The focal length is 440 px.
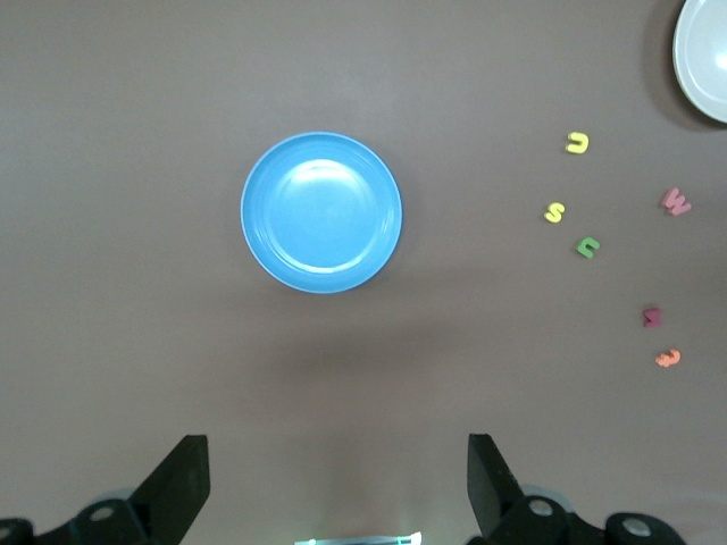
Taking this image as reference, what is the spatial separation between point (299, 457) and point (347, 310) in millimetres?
232

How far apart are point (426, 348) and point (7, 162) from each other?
581 millimetres

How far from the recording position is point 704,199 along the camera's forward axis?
573 millimetres

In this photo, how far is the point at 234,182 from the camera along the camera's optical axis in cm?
55.1

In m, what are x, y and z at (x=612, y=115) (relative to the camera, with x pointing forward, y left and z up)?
(0.547, -0.308, 0.204)

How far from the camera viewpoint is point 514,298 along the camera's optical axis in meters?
0.595

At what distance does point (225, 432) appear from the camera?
0.625 m

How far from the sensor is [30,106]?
52.6cm

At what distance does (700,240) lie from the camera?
58.5cm

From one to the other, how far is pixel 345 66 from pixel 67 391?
1.877 ft

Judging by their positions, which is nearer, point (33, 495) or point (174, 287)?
point (174, 287)

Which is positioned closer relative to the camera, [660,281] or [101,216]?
[101,216]

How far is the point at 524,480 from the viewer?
2.153 ft

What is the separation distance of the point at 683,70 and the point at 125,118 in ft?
2.218

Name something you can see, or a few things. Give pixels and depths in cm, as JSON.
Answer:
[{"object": "blue plate", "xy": [320, 212], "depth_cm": 55.9}]

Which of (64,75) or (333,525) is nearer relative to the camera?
(64,75)

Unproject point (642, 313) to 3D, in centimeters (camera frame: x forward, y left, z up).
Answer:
(60.4, -38.1, -5.1)

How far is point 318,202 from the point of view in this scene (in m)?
0.556
